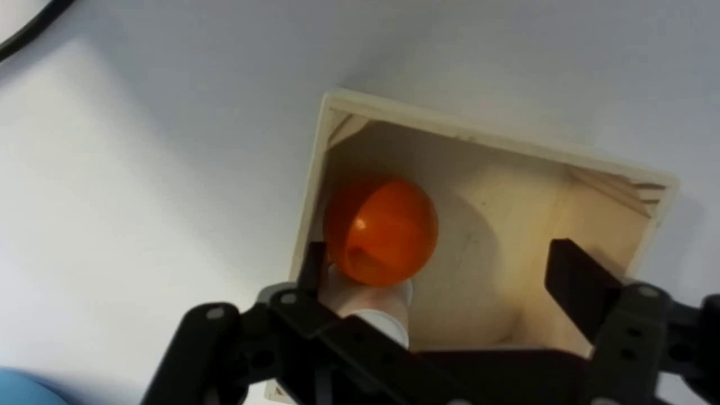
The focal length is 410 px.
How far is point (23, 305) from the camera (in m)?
0.230
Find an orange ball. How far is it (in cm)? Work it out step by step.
Position in the image: (388, 233)
Edge pixels: (324, 230), (437, 230)
Apparent span = 437 - 324 = 113 px
Actual span ≈ 4.8 cm
Depth = focal length * actual span / apparent span = 410 * 4.8 / 113 = 17.4 cm
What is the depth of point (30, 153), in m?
0.201
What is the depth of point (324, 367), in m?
0.093
